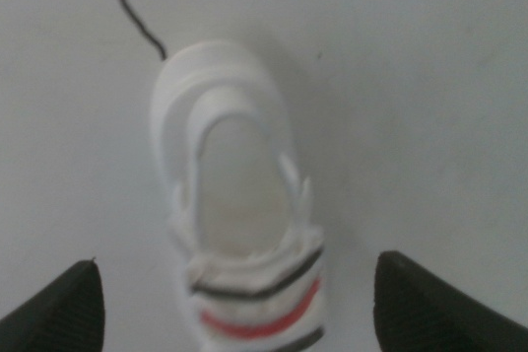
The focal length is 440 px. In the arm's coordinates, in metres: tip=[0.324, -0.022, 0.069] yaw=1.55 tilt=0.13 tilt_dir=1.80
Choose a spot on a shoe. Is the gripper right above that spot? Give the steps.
Shoe: pixel (239, 194)
Where the gripper would land: (225, 226)
Gap right in the picture ≈ 0.005 m
Gap up in the picture ≈ 0.011 m
Picture right, in the arm's axes = (cos(yaw), sin(yaw)) = (cos(1.55), sin(1.55)) = (0.021, 1.000)
Picture up, in the arm's axes = (-sin(yaw), cos(yaw)) = (-1.000, 0.021)
Move = gap right · picture right + gap up · picture up = 0.005 · (0.021, 1.000) + 0.011 · (-1.000, 0.021) = (-0.011, 0.005) m
Target = tip + move = (0.324, -0.022) + (-0.011, 0.005) = (0.313, -0.017) m
Distance to move = √((-0.011)² + 0.005²) = 0.012 m
Lined up (within 0.02 m)? 0.012 < 0.02, so yes
